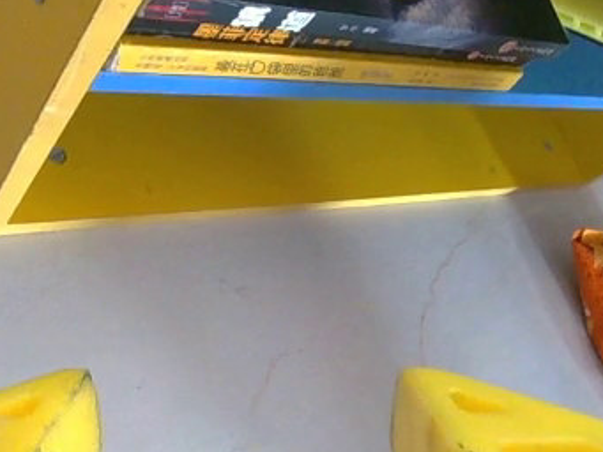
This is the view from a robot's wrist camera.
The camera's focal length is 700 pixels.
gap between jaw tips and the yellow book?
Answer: 18.5cm
